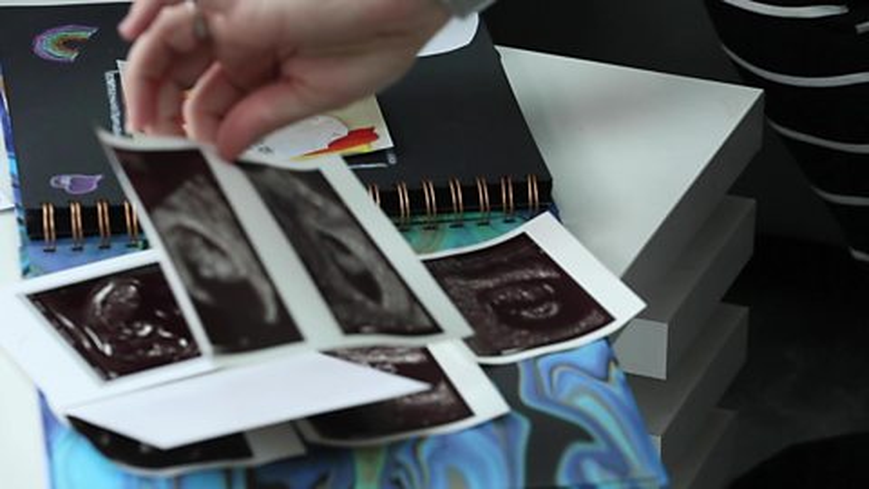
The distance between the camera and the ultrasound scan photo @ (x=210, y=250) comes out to 36in.
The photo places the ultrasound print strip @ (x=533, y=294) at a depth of 40in.
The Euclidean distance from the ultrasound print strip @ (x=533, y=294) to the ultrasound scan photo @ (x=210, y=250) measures 6in.
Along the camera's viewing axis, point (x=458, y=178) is 42in out.
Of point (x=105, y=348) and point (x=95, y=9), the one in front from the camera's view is point (x=105, y=348).
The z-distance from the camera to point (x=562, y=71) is 47in.
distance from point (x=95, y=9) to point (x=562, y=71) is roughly 9in
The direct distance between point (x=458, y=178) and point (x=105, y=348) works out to 7in.
